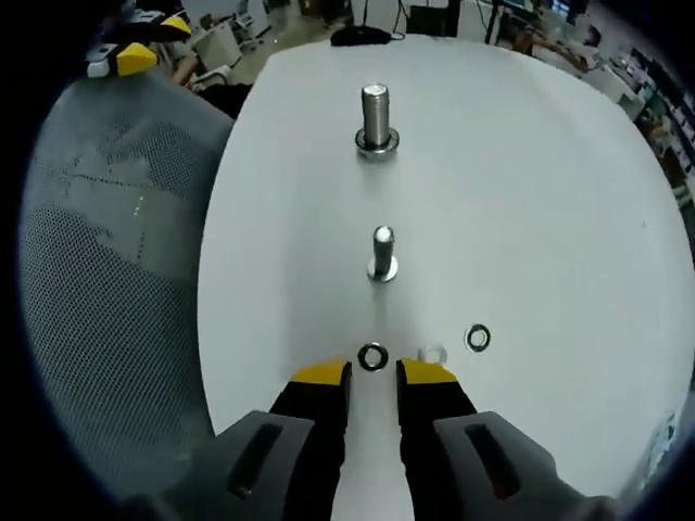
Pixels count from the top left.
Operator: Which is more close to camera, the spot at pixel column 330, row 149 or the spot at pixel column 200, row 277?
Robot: the spot at pixel column 200, row 277
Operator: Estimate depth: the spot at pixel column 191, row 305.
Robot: ~0.189 m
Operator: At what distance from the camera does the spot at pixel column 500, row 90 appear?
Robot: ~0.224 m
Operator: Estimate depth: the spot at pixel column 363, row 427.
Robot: ~0.128 m
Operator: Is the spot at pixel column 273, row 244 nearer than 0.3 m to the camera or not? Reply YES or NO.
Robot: YES
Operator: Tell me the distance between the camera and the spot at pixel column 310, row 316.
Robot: ~0.152 m
